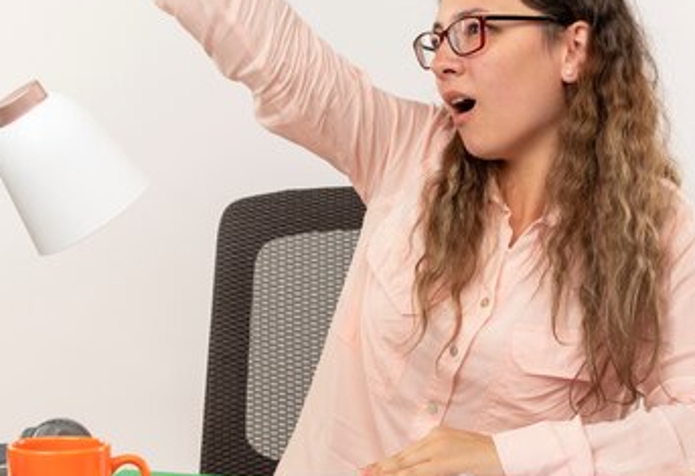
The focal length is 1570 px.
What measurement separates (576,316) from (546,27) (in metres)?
0.44

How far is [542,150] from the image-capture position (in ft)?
7.78

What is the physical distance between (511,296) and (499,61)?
0.35 m

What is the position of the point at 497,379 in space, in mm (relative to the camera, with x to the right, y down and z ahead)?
(212, 200, 2224)

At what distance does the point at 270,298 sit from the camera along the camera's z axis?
2.43 m

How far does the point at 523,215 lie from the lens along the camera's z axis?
2.33 metres

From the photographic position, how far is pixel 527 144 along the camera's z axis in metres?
2.37

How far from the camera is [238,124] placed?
3.02 metres

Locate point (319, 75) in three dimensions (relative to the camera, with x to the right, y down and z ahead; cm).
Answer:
(-4, -24, 232)

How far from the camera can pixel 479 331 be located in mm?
2218

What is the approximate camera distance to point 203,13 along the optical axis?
7.03 ft

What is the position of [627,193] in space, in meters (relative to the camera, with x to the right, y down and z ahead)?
(0.41, -0.06, 2.27)

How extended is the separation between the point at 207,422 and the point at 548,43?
773mm

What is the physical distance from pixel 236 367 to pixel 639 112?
726mm

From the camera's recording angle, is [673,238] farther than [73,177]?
Yes

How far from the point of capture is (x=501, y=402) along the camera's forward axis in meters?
2.24

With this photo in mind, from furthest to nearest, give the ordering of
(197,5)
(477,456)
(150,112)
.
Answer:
(150,112)
(197,5)
(477,456)

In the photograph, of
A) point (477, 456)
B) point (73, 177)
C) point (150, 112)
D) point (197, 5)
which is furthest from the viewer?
point (150, 112)

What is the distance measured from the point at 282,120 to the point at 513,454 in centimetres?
75

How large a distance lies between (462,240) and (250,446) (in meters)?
0.47

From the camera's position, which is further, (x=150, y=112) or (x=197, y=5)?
(x=150, y=112)

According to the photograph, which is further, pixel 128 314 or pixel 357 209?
pixel 128 314

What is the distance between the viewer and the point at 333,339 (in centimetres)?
235
